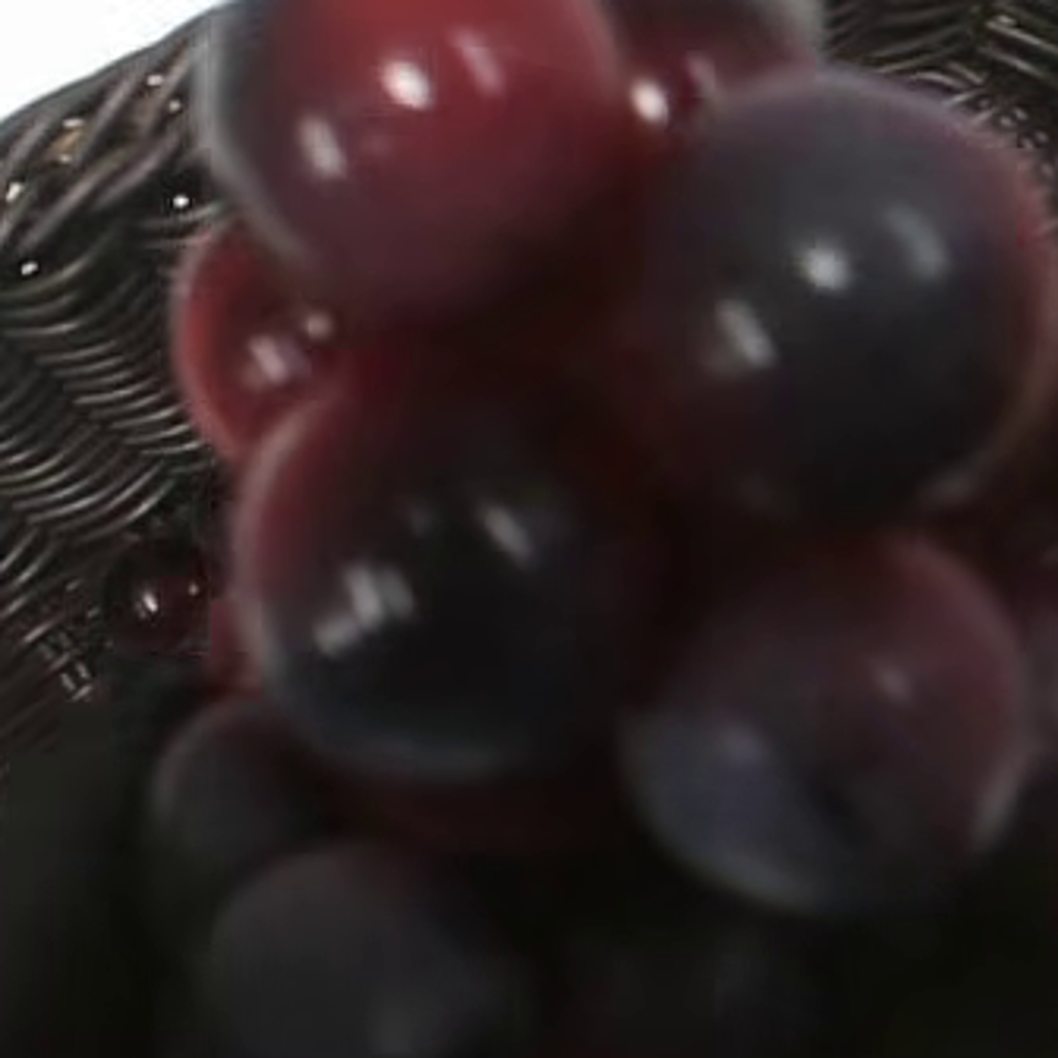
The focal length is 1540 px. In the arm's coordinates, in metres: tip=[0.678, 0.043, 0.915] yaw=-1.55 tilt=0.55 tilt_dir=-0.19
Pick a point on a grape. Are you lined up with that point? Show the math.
Grape: at (665, 464)
Going straight down, the gripper lands at: (442, 756)
Offset right in the picture ≈ 0.007 m
Offset up in the picture ≈ 0.019 m
Picture right, in the arm's axes = (cos(yaw), sin(yaw)) = (cos(-1.55), sin(-1.55)) = (0.021, -1.000)
Picture up, in the arm's axes = (-sin(yaw), cos(yaw)) = (1.000, 0.021)
Move = offset right · picture right + offset up · picture up = 0.007 · (0.021, -1.000) + 0.019 · (1.000, 0.021) = (0.019, -0.007) m
Target = tip + move = (0.678, 0.043) + (0.019, -0.007) = (0.697, 0.036) m
Distance to move = √(0.019² + (-0.007)²) = 0.02025 m
Lined up (within 0.02 m)? 0.02025 ≥ 0.02, so no
